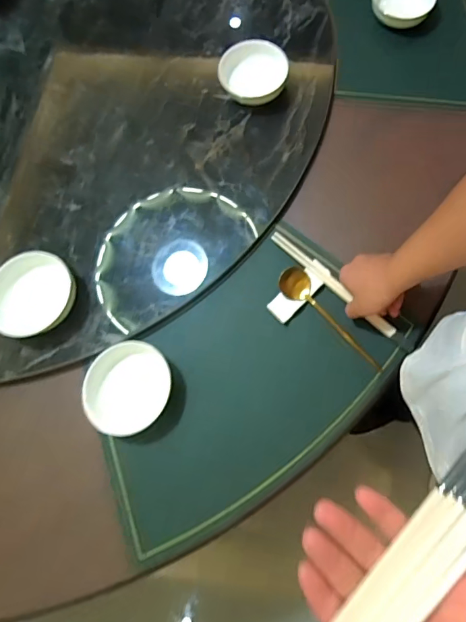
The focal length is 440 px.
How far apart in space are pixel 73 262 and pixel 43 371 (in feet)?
0.535

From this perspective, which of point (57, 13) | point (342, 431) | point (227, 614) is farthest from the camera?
point (227, 614)

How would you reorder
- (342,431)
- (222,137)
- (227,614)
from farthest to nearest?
(227,614), (222,137), (342,431)

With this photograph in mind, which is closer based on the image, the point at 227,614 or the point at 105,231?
the point at 105,231

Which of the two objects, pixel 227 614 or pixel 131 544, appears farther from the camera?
pixel 227 614

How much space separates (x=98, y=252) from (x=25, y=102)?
34.2 centimetres

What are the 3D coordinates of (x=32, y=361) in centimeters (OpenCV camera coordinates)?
(-28.6, 6.3, 71.2)

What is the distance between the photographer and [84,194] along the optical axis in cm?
74.9

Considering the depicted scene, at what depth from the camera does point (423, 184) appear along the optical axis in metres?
0.712

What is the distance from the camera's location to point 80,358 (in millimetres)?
706

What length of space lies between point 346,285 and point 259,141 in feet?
0.969

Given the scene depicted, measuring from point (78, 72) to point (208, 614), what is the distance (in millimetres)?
1490

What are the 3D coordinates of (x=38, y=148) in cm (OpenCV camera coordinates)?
(-33.7, -28.9, 77.9)

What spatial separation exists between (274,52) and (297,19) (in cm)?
13.4

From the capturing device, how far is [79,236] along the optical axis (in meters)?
0.738

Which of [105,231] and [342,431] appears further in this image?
[105,231]

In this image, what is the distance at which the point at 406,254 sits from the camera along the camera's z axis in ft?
1.623

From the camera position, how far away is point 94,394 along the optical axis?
2.152ft

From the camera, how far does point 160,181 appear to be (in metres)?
0.734

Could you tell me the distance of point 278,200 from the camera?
2.288 feet

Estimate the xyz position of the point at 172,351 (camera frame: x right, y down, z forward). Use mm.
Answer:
(-86, 54, 699)

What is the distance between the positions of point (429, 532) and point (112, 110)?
76.6cm

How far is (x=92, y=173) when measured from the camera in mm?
751
